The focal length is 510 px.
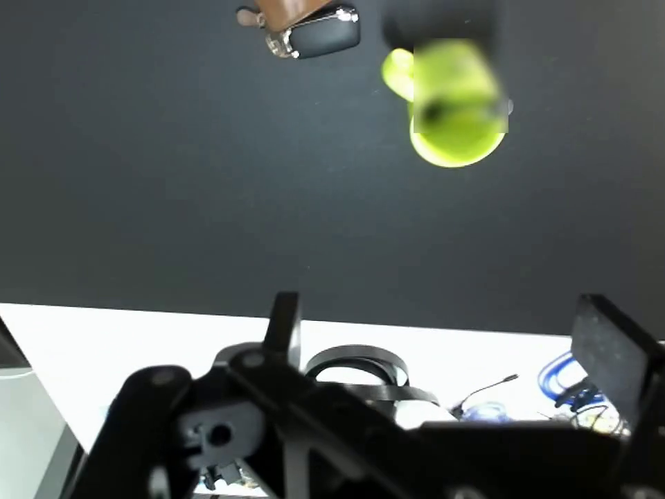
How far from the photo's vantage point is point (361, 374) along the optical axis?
898mm

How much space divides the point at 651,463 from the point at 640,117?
594mm

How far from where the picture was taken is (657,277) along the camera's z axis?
0.732m

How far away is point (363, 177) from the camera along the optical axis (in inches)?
24.65

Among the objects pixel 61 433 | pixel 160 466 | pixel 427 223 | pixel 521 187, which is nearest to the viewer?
pixel 160 466

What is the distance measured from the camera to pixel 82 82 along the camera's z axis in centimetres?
55.0

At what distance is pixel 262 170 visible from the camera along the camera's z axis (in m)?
0.622

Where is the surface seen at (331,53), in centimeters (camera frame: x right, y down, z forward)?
(-0.1, -19.7, 51.0)

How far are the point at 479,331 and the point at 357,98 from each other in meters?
0.468

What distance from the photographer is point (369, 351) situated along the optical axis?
0.879 metres

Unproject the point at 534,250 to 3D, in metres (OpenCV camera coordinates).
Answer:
(0.282, 0.001, 0.703)

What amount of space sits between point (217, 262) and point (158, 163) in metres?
0.174

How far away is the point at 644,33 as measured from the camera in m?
0.496

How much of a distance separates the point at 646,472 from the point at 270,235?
0.640m

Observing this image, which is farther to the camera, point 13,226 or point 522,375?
point 522,375

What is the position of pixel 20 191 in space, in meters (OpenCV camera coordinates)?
(-0.396, -0.074, 0.657)

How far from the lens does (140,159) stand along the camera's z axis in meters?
0.616

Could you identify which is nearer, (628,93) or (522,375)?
(628,93)

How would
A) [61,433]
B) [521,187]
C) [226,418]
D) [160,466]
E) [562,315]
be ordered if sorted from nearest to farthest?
[160,466] → [226,418] → [521,187] → [562,315] → [61,433]

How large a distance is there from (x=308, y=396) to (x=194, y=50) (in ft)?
1.652

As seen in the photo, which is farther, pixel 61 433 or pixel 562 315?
pixel 61 433

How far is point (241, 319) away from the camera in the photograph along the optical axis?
2.714ft

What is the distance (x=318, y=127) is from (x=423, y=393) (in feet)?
1.923
